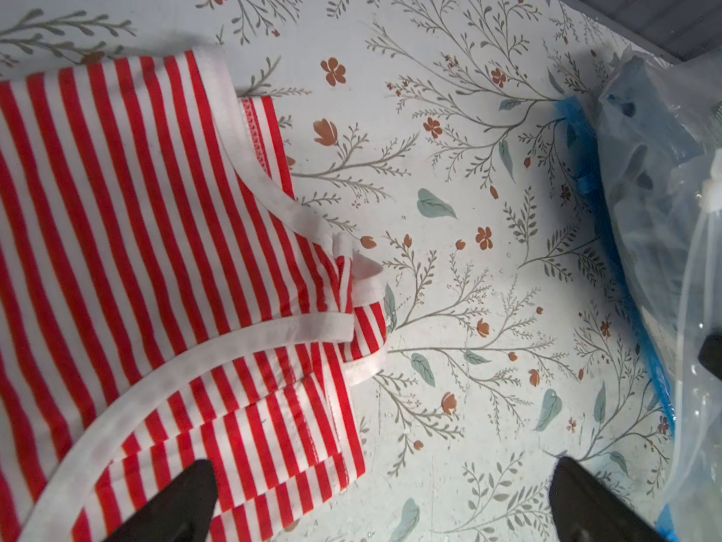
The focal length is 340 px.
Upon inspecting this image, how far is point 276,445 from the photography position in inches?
6.14

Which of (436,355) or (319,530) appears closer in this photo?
(319,530)

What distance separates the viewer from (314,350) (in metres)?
0.164

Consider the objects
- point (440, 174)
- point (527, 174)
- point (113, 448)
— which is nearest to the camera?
point (113, 448)

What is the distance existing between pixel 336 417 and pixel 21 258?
0.453ft

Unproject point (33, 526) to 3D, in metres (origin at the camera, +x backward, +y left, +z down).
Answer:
(-0.120, 0.111, 0.081)

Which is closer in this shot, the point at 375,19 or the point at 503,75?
the point at 375,19

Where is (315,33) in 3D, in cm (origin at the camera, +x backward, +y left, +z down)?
(-21.3, 2.7, -13.4)

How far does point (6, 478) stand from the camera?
0.402 ft

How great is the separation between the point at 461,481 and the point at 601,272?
0.209 metres

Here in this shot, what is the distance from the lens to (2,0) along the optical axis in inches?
6.11

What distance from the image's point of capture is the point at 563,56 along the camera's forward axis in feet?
1.043

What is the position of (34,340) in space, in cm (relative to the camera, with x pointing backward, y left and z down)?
(-13.2, 11.9, 2.4)

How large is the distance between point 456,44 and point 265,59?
0.490 ft

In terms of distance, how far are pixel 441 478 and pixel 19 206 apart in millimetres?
227

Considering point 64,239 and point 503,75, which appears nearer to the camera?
point 64,239

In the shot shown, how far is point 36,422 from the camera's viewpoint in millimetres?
130

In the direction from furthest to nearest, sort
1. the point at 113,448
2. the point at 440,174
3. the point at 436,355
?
the point at 440,174
the point at 436,355
the point at 113,448

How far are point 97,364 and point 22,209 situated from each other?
59mm

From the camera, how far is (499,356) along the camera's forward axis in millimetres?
226

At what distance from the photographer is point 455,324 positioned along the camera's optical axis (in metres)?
0.217

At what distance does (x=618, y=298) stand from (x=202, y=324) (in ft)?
1.076

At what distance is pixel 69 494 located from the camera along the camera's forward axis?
12.6cm
